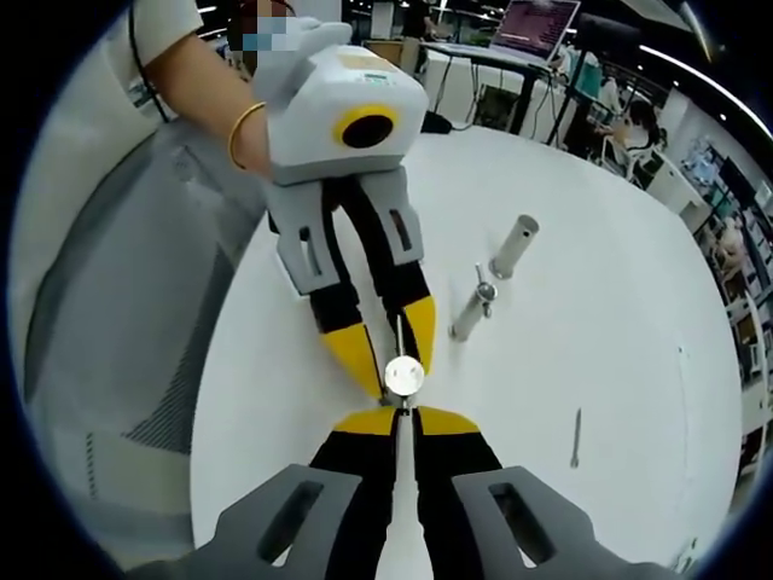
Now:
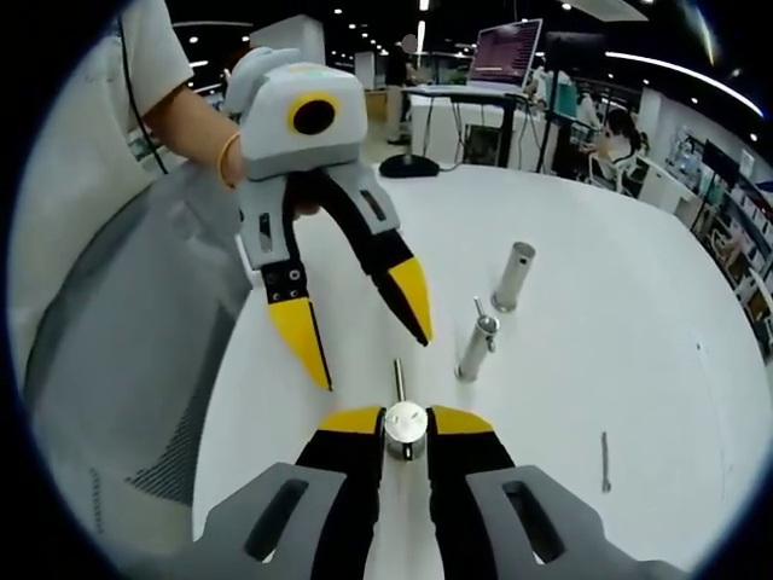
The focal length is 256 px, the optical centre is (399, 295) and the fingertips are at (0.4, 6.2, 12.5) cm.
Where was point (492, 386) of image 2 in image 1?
[480, 349]
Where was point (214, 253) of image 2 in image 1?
[213, 197]
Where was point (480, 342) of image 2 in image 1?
[476, 307]
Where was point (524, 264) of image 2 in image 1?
[527, 237]
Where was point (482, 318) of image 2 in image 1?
[482, 285]
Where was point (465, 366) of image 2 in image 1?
[459, 327]
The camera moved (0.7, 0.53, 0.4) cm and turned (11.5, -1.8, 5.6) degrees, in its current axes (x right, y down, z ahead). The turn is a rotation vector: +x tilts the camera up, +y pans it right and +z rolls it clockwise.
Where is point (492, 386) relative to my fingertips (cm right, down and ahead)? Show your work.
In image 1: (480, 349)
Lens distortion: too large to triangulate
Depth by eye: about 17.2 cm
Right of the camera: about 6.9 cm
Down from the camera: about 6.7 cm
From the fingertips = (right, down, depth) - fingertips = (6.9, 6.7, 17.2) - (0.4, 6.2, 12.5) = (6.5, 0.5, 4.7) cm
Would the fingertips close on that exact spot? no
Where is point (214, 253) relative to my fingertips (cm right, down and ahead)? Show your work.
In image 1: (213, 197)
Lens distortion: too large to triangulate
Depth by eye: about 23.2 cm
Right of the camera: about -20.9 cm
Down from the camera: about -4.8 cm
From the fingertips = (right, down, depth) - fingertips = (-20.9, -4.8, 23.2) - (0.4, 6.2, 12.5) = (-21.3, -11.0, 10.7) cm
Would the fingertips close on that exact spot? no
